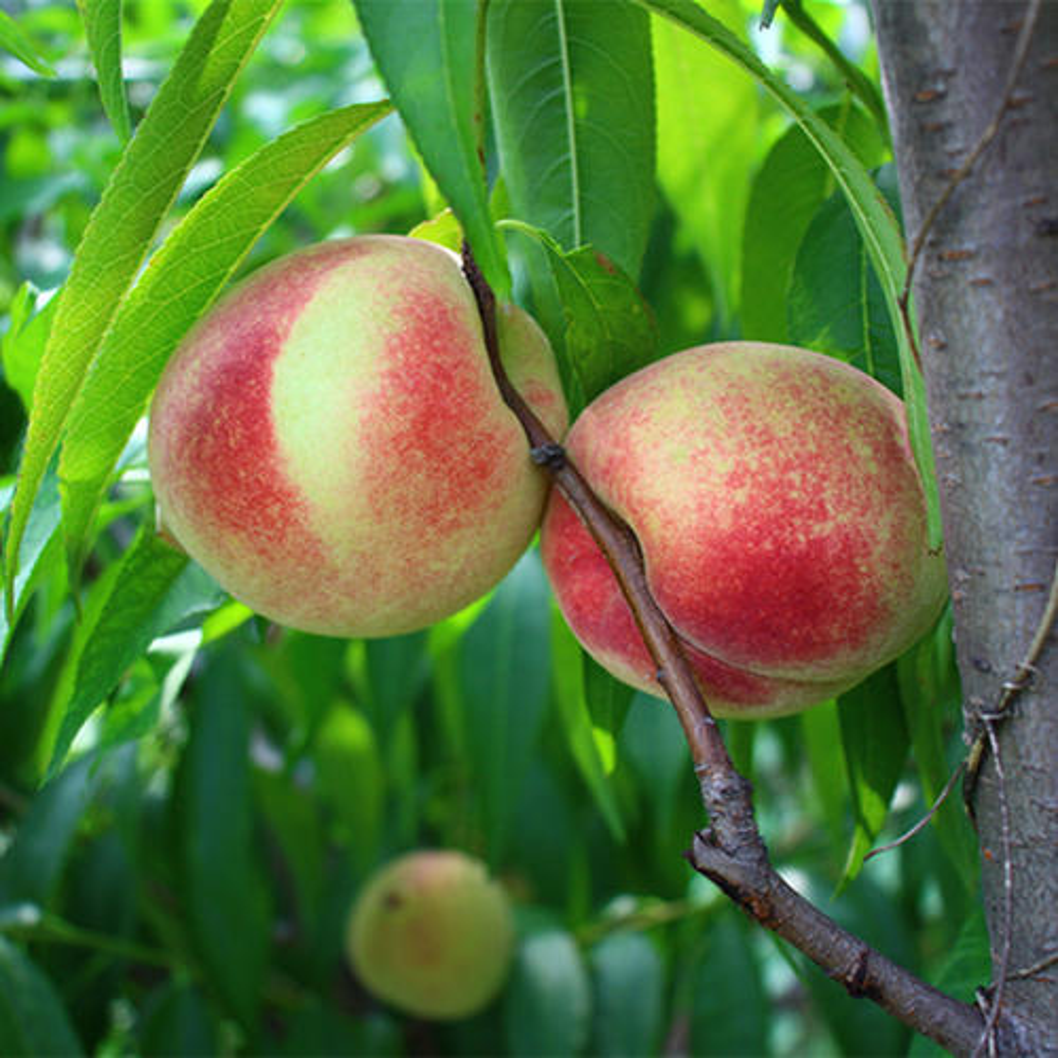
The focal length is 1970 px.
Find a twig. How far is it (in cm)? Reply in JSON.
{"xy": [923, 819], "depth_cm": 32.6}
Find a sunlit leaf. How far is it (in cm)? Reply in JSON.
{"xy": [183, 299], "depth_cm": 37.4}
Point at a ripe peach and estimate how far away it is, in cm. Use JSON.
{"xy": [352, 439], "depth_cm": 35.4}
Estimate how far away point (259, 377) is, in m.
0.357
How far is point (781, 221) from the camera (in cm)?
43.8
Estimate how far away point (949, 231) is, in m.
0.308
